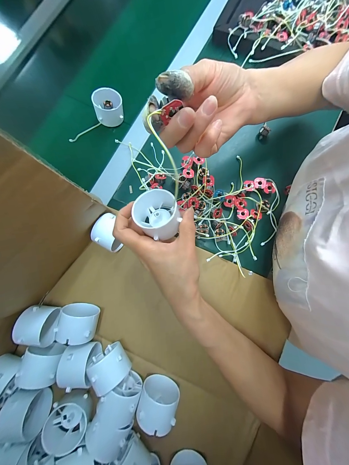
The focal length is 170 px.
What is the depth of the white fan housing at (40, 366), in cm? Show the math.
Opposite edges: (53, 342), (38, 389)
Real size ≈ 6.5 cm
Apparent size = sqrt((53 - 38)^2 + (389 - 342)^2) = 49 px
Distance = focal length * real size / apparent size = 170 * 6.5 / 49 = 22.6 cm
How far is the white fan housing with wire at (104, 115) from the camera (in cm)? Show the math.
Opposite edges: (101, 87), (73, 142)
Real size ≈ 11.2 cm
Apparent size = sqrt((101 - 73)^2 + (142 - 87)^2) = 62 px
Distance = focal length * real size / apparent size = 170 * 11.2 / 62 = 30.7 cm
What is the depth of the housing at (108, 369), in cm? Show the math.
Opposite edges: (90, 382), (127, 354)
Real size ≈ 6.2 cm
Apparent size = sqrt((127 - 90)^2 + (382 - 354)^2) = 46 px
Distance = focal length * real size / apparent size = 170 * 6.2 / 46 = 22.9 cm
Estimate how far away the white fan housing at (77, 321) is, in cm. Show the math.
Opposite edges: (57, 324), (97, 324)
Real size ≈ 5.6 cm
Apparent size = 97 - 57 = 40 px
Distance = focal length * real size / apparent size = 170 * 5.6 / 40 = 23.8 cm
